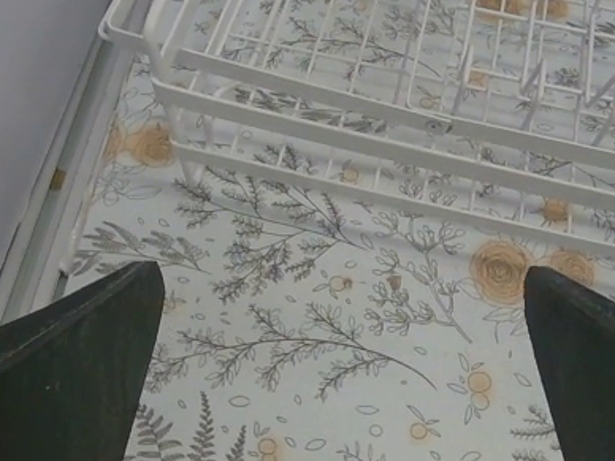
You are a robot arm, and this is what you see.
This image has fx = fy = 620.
Q1. Give the depth of the point at x=381, y=45 relative to the camera. Measure in inches. Tell me briefly.
A1. Roughly 16.4 inches from the viewpoint.

Q2. Give the depth of the point at x=411, y=2 relative to the camera. Measure in inches. Tell me briefly.
A2. Roughly 16.9 inches from the viewpoint.

Q3. Give the depth of the point at x=241, y=317 relative to the camera. Measure in inches. Tell me briefly.
A3. Roughly 13.6 inches from the viewpoint.

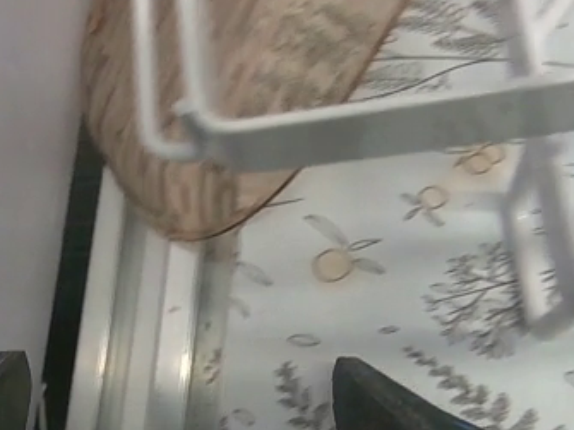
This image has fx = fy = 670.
Q4. Give the depth of the point at x=167, y=345 relative to the camera. Measure in inches. Tell me briefly.
A4. Roughly 7.1 inches from the viewpoint.

Q5. Give the depth of the point at x=264, y=225 relative to the camera. Measure in inches. Tell me briefly.
A5. Roughly 6.6 inches from the viewpoint.

Q6. Give the depth of the point at x=271, y=201 relative to the camera. Measure in inches. Tell me briefly.
A6. Roughly 6.7 inches from the viewpoint.

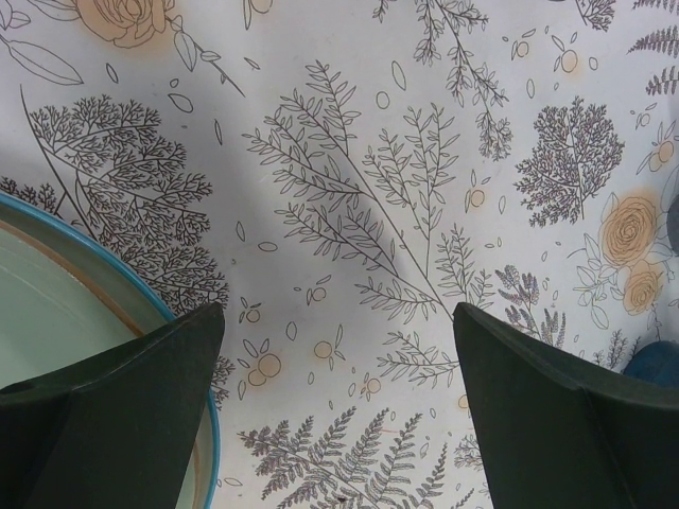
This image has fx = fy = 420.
Q7. Give the depth of the point at x=172, y=159 relative to the camera. Measure in inches. Tell me briefly.
A7. Roughly 5.7 inches from the viewpoint.

Q8. Give the depth of the point at x=35, y=113 relative to the camera. Measure in inches. Tell me briefly.
A8. Roughly 5.1 inches from the viewpoint.

Q9. Give the depth of the point at x=135, y=118 relative to the camera. Measure in inches. Tell me briefly.
A9. Roughly 5.5 inches from the viewpoint.

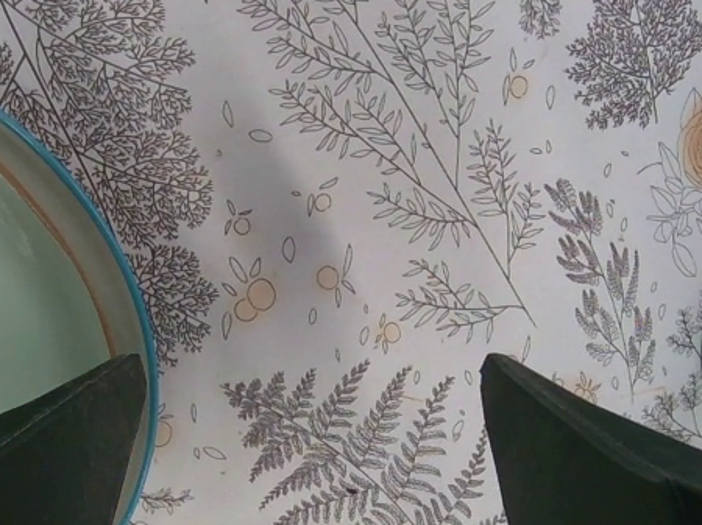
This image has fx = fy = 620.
Q10. Give the depth of the point at x=599, y=231 relative to the camera. Measure in inches. Tell me briefly.
A10. Roughly 9.9 inches from the viewpoint.

Q11. Give the depth of the point at x=668, y=69 relative to the camera. Measure in inches. Tell me briefly.
A11. Roughly 9.7 inches from the viewpoint.

Q12. Give the depth of the point at x=526, y=240 relative to the camera. Measure in inches. Tell me briefly.
A12. Roughly 9.5 inches from the viewpoint.

